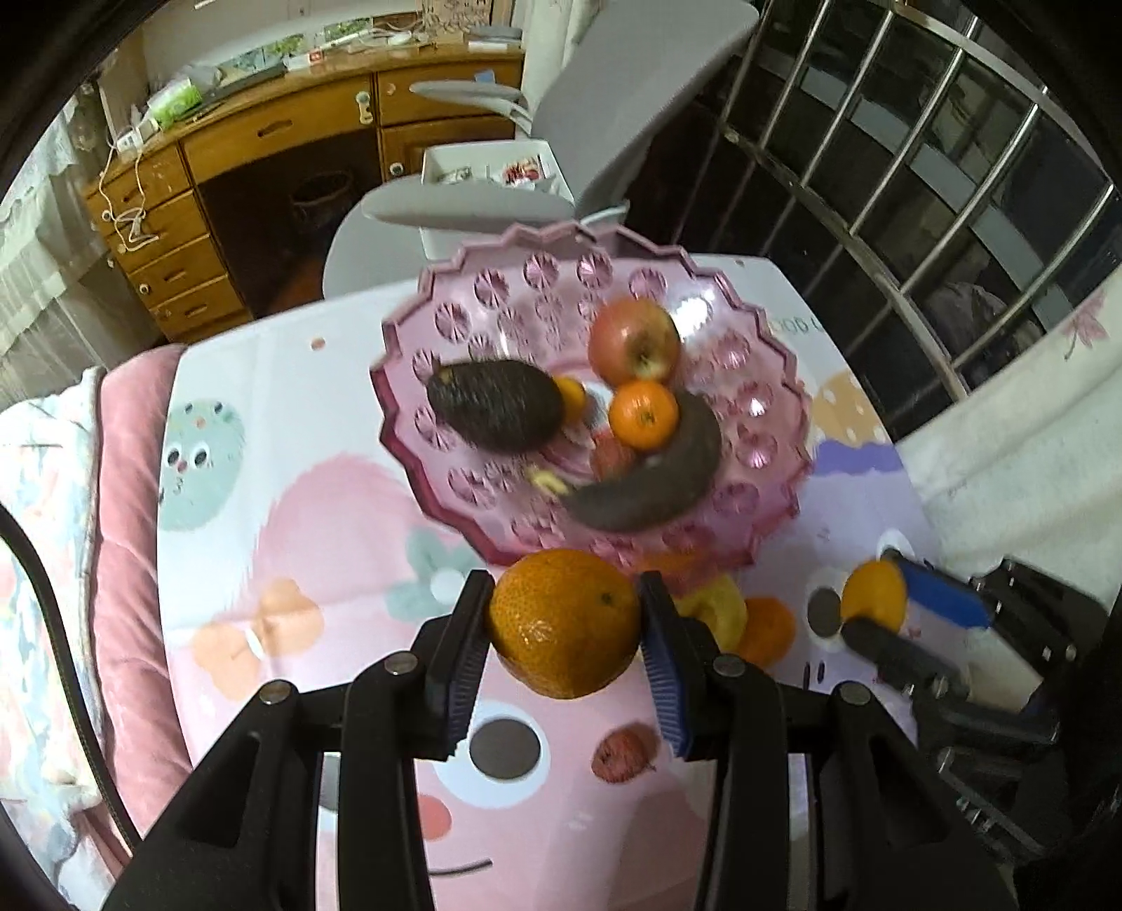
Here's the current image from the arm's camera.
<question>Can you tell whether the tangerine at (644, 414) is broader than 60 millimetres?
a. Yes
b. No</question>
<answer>b.</answer>
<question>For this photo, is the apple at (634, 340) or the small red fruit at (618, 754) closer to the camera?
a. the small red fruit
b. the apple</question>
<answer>a.</answer>
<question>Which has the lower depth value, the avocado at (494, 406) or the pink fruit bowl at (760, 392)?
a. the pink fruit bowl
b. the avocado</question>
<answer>b.</answer>
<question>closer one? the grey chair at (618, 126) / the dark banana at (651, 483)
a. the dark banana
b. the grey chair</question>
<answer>a.</answer>
